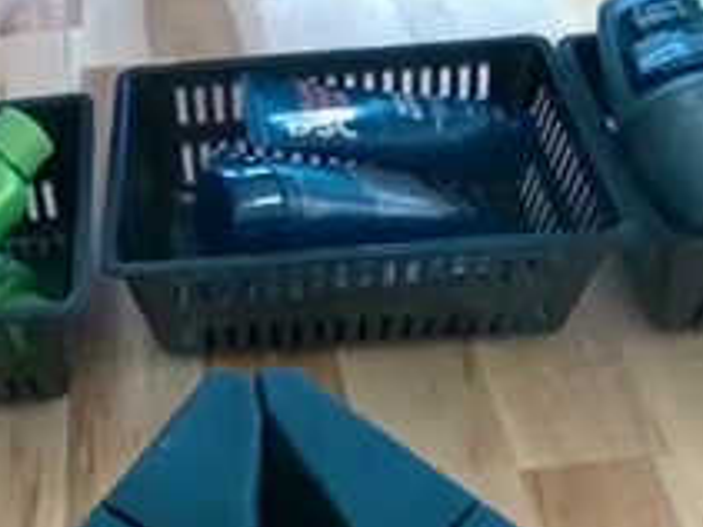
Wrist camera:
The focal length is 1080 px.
[request] What's the z-distance of the spot at pixel (251, 135) from the camera? Give it in inches. A rough figure will do.
[reply] Roughly 14 inches from the viewpoint.
[request] What depth does the camera see the spot at pixel (324, 325) at? Give it in inches. A rough figure will do.
[reply] That's 14 inches.
[request] Checking: how far is the spot at pixel (81, 235) from my camera right now? Give it in inches. A rough figure will do.
[reply] Depth: 13 inches.
[request] Which is at a greater distance from the camera, the spot at pixel (504, 241) or the spot at pixel (441, 201)?
[reply] It's the spot at pixel (441, 201).
[request] Work out how far the spot at pixel (568, 138) is from the spot at pixel (251, 135). Give it in inches. A rough figure will do.
[reply] Roughly 4 inches.
